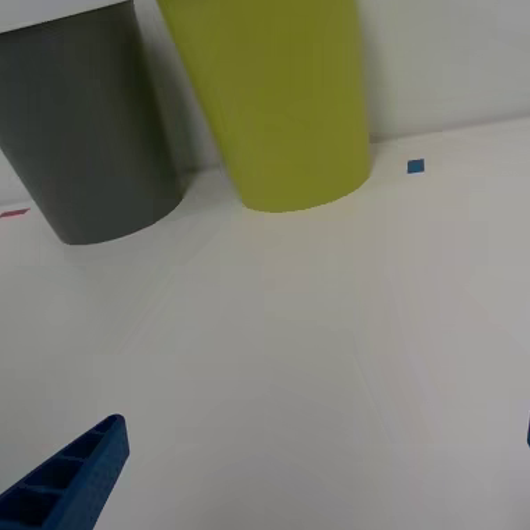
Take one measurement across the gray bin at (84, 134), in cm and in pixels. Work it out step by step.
Actual size ≈ 23.1 cm
Edges: (51, 21), (110, 240)
Size in the image = √((110 - 51)² + (240 - 21)²) = 227 px
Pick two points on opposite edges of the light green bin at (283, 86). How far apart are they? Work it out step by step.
Actual size ≈ 16.9 cm
Edges: (201, 105), (363, 71)
Size in the image = √((363 - 201)² + (105 - 71)²) = 166 px
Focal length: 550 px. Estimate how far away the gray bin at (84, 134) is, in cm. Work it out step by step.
Distance = focal length × actual size / size in the image = 550 × 23.1 / 227 = 56.0 cm
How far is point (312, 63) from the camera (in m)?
0.503
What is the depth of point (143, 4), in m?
0.646
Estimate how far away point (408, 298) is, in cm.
40.5
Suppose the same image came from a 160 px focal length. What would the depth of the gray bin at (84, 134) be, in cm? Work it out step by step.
Distance = focal length × actual size / size in the image = 160 × 23.1 / 227 = 16.3 cm
